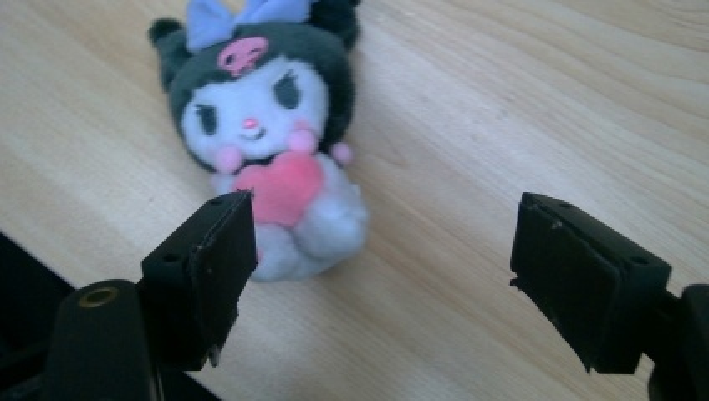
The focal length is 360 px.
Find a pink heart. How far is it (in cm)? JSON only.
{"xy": [285, 182], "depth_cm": 12.1}
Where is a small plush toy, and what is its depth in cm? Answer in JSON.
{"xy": [256, 74], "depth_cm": 12.6}
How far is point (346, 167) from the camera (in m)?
0.17
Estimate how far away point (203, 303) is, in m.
0.07
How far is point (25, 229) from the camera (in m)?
0.17
